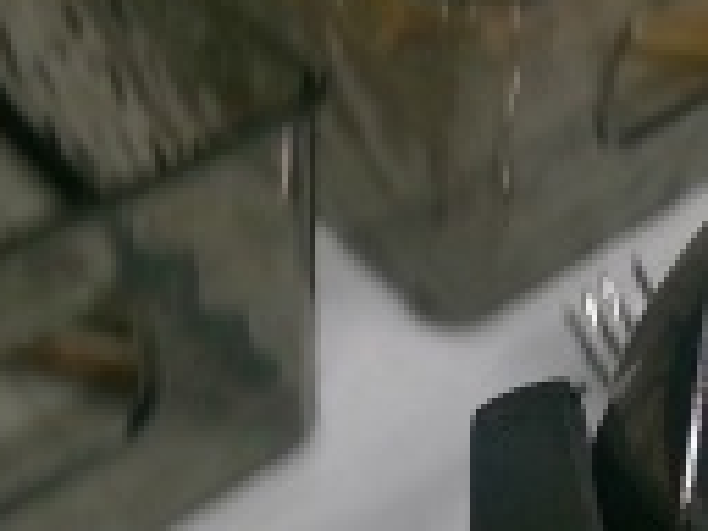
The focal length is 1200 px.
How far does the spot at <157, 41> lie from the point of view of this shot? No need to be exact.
About 8 in.

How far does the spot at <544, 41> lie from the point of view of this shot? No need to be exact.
About 8 in.

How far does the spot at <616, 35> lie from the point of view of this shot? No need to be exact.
About 8 in.

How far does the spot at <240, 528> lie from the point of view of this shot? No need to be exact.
About 8 in.

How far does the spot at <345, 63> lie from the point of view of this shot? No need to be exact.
About 9 in.

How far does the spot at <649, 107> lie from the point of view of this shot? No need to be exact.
About 9 in.

